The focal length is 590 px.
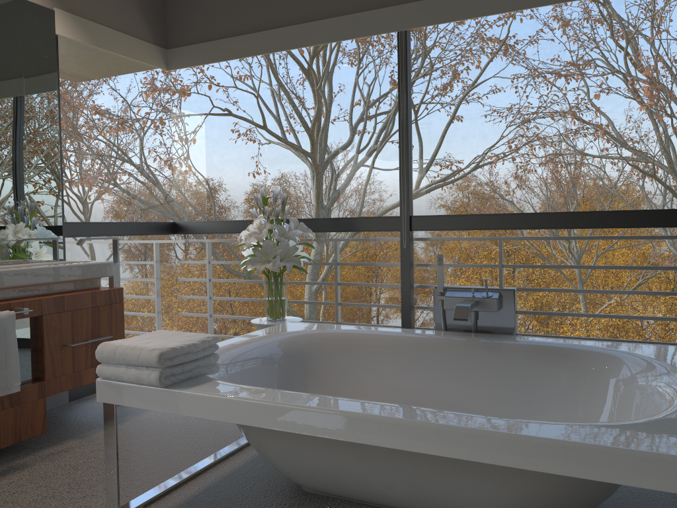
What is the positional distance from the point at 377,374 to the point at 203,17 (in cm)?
283

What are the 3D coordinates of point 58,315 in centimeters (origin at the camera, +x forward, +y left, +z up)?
(290, 138, -33)

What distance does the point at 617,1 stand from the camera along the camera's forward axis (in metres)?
4.82

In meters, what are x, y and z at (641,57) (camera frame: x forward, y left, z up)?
(11.05, -5.71, 3.60)

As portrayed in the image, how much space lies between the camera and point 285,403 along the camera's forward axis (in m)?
1.74

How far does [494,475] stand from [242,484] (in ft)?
3.58

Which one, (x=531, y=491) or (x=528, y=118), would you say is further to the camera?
(x=528, y=118)

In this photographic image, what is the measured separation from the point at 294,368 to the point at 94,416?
1.28 metres

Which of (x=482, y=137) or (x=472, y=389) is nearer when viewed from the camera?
(x=472, y=389)

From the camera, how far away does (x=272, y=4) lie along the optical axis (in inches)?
152

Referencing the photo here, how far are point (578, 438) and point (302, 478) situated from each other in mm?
1077

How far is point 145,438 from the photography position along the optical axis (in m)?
2.88

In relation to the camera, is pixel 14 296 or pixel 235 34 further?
pixel 235 34

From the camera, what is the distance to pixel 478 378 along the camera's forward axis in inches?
102

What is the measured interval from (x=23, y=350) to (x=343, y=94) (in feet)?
13.2

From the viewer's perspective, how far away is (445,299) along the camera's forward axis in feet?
9.34

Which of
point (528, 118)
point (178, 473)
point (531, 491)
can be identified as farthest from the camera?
point (528, 118)

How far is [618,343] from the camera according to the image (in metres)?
2.50

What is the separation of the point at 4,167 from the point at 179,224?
138 cm

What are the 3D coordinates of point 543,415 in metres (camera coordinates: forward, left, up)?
(2.42, -0.84, -0.69)

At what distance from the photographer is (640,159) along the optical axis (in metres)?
15.1

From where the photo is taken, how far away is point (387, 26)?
11.5ft

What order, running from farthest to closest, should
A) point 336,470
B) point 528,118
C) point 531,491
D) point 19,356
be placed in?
point 528,118 > point 19,356 > point 336,470 > point 531,491
